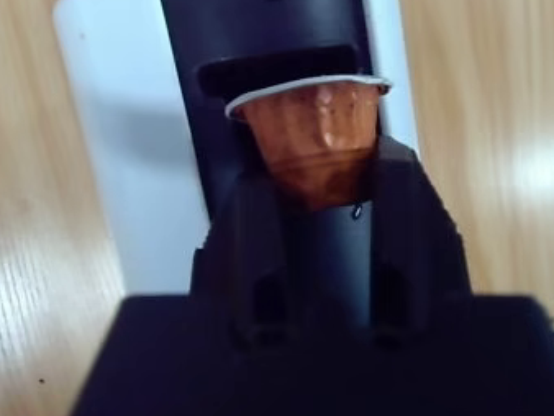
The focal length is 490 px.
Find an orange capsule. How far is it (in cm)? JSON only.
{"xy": [312, 140], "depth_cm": 10.4}
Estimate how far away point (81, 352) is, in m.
0.313
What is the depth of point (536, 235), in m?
0.434
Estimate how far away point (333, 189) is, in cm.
10.6
